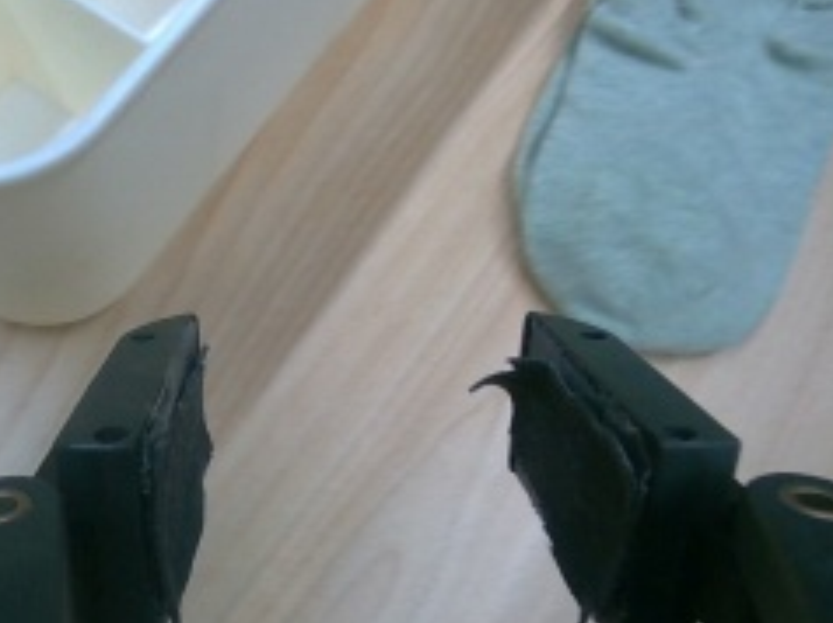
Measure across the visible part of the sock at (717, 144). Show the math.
Real span ≈ 8.4 cm
Endpoints: (550, 83), (816, 181)
Apparent span = sqrt((816 - 550)^2 + (181 - 83)^2) = 283 px
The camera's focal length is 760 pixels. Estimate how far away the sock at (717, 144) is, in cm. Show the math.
Distance from the camera = focal length * real span / apparent span = 760 * 8.4 / 283 = 22.6 cm
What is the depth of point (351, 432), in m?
0.18
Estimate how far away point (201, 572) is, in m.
0.17
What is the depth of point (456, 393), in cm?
18.9
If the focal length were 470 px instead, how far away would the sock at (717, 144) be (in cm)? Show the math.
Distance from the camera = focal length * real span / apparent span = 470 * 8.4 / 283 = 14.0 cm
